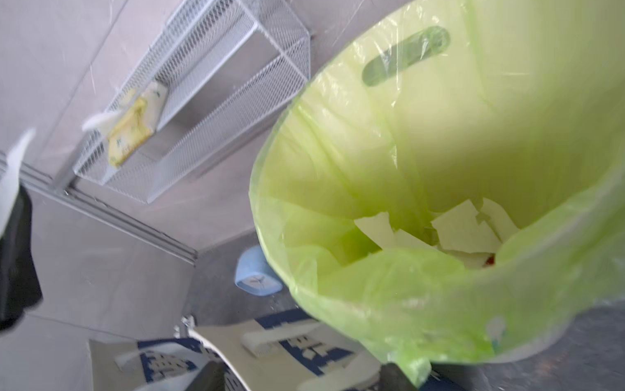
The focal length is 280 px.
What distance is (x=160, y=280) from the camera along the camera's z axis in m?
0.863

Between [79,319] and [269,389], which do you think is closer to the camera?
[269,389]

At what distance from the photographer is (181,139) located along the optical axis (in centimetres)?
56.7

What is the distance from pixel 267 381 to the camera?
217 mm

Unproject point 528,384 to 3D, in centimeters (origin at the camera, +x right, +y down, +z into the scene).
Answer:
(23.8, 19.5, 29.9)

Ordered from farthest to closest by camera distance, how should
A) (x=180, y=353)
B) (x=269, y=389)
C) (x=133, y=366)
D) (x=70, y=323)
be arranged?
(x=70, y=323), (x=180, y=353), (x=133, y=366), (x=269, y=389)

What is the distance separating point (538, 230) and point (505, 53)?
0.177 meters

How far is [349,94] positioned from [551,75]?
16.6 cm

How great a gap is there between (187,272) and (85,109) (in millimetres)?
577

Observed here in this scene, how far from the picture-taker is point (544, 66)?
0.213 meters

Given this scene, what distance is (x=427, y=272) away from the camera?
13.6cm

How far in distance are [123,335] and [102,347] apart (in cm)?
39.5

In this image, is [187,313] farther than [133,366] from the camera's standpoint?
Yes

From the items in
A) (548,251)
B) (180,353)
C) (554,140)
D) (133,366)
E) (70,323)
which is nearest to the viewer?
(548,251)

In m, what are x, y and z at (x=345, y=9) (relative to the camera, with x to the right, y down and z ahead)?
(0.043, -0.227, 0.383)

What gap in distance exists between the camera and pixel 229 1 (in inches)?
14.06

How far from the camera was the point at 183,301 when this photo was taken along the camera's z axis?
898mm

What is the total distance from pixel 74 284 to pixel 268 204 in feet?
2.529

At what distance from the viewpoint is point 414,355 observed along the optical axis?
0.152 meters

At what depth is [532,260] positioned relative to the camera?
10.9 cm

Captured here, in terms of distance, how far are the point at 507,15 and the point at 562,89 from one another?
6.5 cm

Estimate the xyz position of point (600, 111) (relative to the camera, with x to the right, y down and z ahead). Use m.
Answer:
(0.165, -0.044, 0.167)

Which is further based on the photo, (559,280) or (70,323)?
(70,323)
